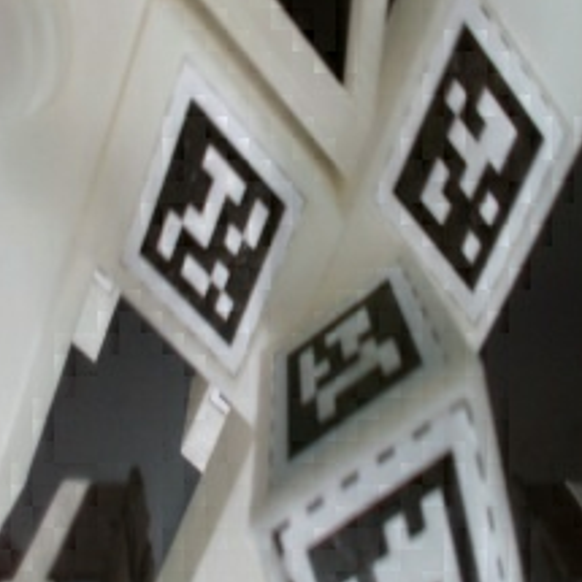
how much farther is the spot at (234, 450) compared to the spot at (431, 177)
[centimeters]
2.4

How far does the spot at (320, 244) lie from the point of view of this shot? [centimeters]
8.4

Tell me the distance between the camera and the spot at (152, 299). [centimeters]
8.5

